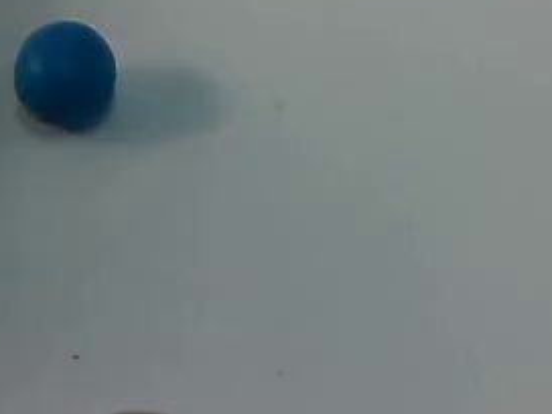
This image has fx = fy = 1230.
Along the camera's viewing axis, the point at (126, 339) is 43.8 cm out.
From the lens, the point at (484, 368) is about 42.1 cm away.
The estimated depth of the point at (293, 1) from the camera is 54.6 cm.
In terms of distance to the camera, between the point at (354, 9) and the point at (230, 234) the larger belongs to the point at (354, 9).
